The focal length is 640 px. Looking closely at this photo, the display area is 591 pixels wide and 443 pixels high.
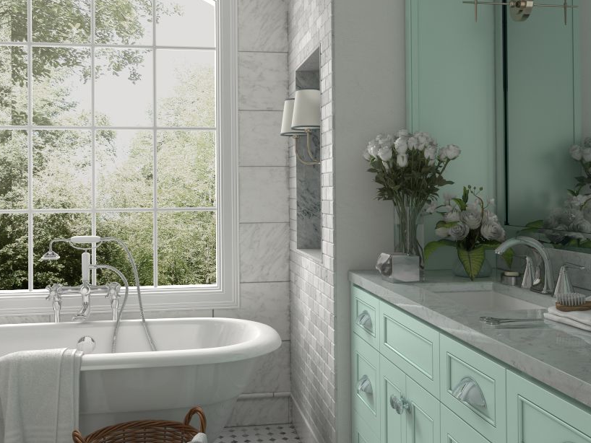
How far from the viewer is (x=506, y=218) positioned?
9.88ft

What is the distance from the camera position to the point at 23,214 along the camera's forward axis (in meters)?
8.71

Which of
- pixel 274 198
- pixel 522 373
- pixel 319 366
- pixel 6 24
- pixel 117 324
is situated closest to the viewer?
pixel 522 373

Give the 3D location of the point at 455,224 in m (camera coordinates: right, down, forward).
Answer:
(0.68, 0.01, 2.73)

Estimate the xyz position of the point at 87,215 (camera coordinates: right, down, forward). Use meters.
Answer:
(-2.91, -0.09, 8.86)

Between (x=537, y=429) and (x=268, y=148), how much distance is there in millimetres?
2921

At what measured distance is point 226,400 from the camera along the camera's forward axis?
3.24 m

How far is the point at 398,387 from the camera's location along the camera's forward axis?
238cm

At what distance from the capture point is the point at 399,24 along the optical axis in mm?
3016

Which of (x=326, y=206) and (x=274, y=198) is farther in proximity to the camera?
(x=274, y=198)

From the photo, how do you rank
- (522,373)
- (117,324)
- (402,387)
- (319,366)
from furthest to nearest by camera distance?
(117,324) > (319,366) > (402,387) > (522,373)

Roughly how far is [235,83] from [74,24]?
566cm

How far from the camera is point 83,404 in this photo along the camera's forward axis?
3.02 meters

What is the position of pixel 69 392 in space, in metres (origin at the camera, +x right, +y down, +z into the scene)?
(-1.01, 0.76, 2.88)

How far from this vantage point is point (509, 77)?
2.94 m

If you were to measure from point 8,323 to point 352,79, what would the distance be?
8.44 ft

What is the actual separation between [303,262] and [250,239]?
1.76ft

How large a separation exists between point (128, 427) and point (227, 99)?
2.10m

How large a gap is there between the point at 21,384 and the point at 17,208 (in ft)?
21.2

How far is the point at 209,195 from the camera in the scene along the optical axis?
914 centimetres

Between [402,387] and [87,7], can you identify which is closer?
[402,387]

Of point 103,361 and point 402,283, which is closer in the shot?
point 402,283

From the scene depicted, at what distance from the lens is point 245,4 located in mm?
4075
